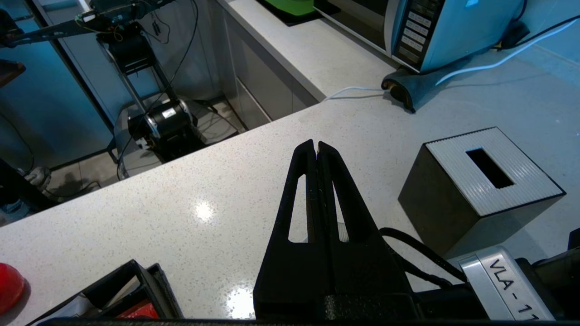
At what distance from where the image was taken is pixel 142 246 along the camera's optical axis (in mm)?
504

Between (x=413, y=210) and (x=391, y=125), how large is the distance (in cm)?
24.6

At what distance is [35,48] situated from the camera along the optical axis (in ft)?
4.02

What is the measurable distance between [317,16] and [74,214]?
0.92 metres

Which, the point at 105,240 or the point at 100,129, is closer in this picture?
the point at 105,240

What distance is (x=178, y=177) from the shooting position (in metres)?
0.59

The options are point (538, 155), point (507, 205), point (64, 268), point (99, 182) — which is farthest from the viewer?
point (99, 182)

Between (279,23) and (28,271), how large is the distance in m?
0.93

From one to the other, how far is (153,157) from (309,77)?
36.90 inches

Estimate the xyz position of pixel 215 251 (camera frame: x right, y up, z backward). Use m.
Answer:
(-0.122, -0.141, -0.497)

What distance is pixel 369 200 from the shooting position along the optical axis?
0.55 m

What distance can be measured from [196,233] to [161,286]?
9.9 centimetres

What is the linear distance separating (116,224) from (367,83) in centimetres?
65.9

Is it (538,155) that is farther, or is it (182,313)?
(538,155)

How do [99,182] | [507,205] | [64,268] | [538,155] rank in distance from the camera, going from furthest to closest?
[99,182] → [538,155] → [64,268] → [507,205]

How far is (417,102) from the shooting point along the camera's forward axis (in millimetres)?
680

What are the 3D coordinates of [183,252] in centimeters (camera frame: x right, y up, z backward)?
(-17.5, -14.3, -49.6)

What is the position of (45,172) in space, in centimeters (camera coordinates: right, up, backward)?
(-109.4, -2.3, -132.6)

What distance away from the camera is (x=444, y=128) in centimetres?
66.3

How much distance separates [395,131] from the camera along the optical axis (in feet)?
2.17

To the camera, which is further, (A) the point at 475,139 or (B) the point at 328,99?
(B) the point at 328,99

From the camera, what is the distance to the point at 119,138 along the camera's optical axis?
1.45 meters

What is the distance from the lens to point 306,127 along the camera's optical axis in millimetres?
676
